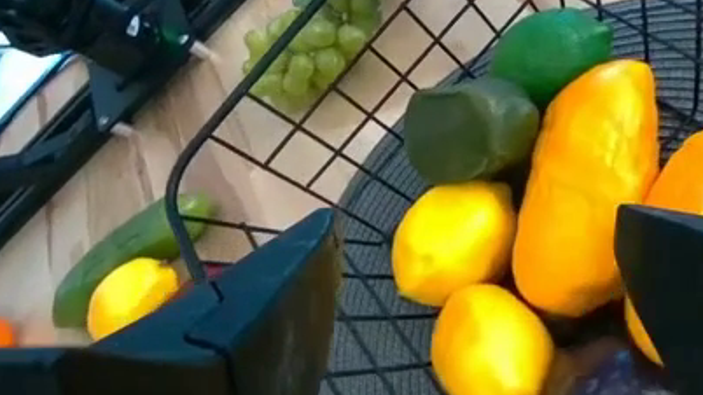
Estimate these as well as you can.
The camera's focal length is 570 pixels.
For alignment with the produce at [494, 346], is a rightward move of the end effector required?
yes
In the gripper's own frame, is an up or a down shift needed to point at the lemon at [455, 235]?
down
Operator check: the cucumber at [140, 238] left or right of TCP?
left
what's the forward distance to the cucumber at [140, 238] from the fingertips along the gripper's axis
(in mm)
244 millimetres
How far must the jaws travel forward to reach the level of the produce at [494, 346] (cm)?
8.1 centimetres
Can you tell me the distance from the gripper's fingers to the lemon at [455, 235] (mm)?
152 millimetres
